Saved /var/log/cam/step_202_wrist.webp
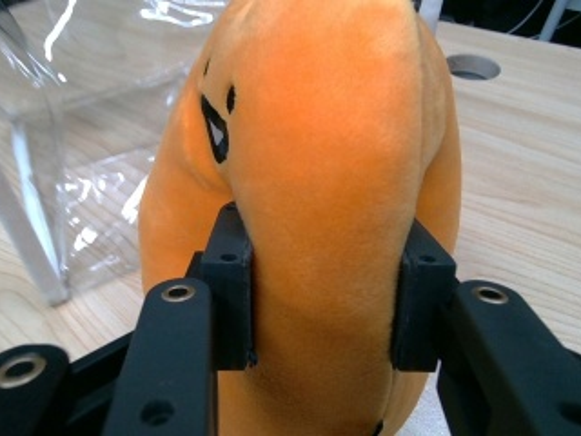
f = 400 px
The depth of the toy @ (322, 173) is 7.0 centimetres.
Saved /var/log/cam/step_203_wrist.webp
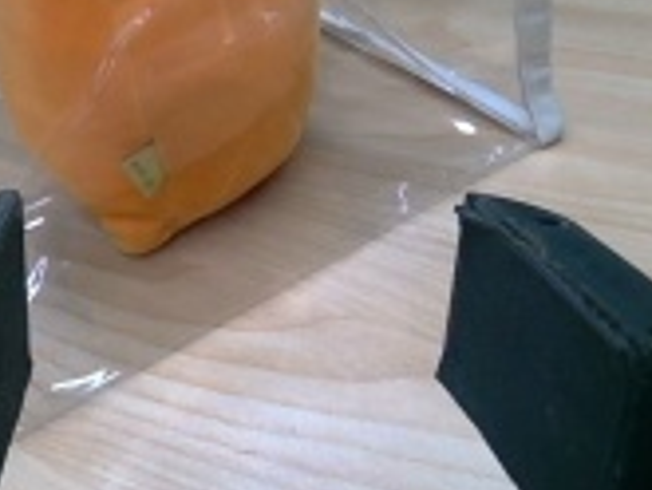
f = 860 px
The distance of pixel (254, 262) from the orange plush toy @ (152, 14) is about 9.2 centimetres.
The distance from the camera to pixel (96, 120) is 24.5 centimetres.
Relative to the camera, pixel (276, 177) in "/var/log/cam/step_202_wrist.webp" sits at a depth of 7.4 centimetres.
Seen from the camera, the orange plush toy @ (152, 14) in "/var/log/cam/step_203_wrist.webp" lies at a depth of 23.4 centimetres.
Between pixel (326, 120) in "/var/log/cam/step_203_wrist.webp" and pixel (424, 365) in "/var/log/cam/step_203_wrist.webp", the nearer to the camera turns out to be pixel (424, 365) in "/var/log/cam/step_203_wrist.webp".
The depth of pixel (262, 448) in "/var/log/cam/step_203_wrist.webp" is 23.4 centimetres.
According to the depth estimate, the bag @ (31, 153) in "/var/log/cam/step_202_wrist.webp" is 28.8 centimetres from the camera.
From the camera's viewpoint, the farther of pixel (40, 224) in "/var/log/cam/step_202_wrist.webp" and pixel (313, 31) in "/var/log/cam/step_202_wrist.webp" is pixel (40, 224) in "/var/log/cam/step_202_wrist.webp".
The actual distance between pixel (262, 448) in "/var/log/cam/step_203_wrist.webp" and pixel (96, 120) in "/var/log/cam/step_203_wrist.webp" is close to 10.5 centimetres.
